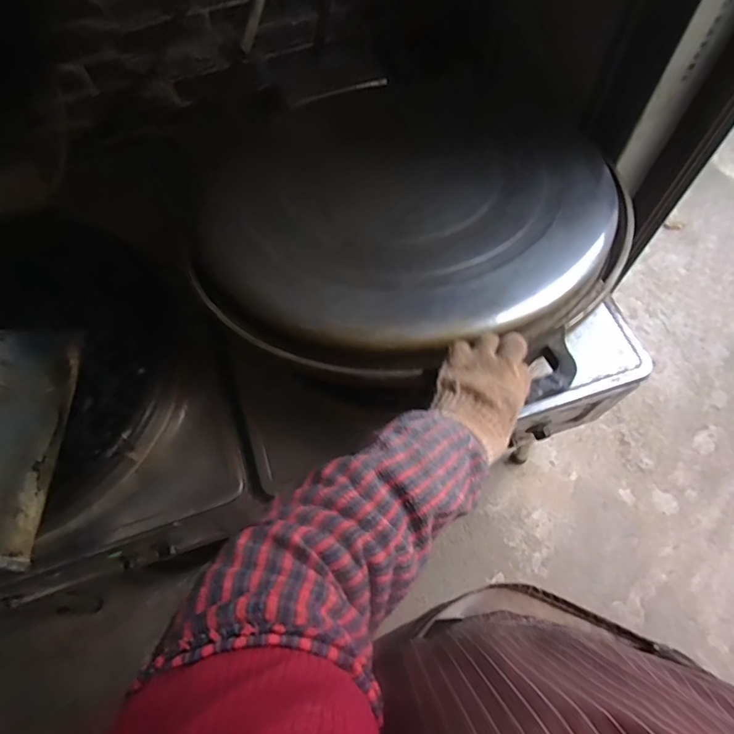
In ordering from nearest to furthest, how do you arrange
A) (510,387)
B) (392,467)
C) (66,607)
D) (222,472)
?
(392,467) → (510,387) → (222,472) → (66,607)

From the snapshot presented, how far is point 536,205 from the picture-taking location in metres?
0.615

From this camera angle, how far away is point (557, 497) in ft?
4.363

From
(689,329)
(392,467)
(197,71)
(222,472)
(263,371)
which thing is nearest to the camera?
(392,467)

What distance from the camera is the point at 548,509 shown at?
131.8cm

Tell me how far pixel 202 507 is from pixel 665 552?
1.211 metres

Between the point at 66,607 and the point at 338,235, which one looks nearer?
the point at 338,235

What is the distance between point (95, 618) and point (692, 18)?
1637 millimetres

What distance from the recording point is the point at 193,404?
2.473 ft

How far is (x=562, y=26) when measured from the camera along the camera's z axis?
72.0 centimetres

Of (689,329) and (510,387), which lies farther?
(689,329)

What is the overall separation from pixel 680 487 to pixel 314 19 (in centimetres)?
145.2

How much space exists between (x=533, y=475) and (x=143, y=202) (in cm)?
122.8

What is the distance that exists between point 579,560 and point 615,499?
202 mm

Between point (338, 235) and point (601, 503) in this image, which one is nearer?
point (338, 235)

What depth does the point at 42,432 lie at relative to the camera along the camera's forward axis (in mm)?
636

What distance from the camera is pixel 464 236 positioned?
596 millimetres

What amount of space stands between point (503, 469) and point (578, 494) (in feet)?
0.697

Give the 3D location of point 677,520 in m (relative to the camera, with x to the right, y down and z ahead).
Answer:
(0.834, 0.412, 1.293)

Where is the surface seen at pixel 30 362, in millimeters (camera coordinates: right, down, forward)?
(-440, -5, 630)

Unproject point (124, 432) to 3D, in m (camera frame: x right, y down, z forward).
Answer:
(-0.344, 0.093, 0.682)

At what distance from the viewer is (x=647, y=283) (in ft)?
5.306

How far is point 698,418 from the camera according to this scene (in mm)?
1401
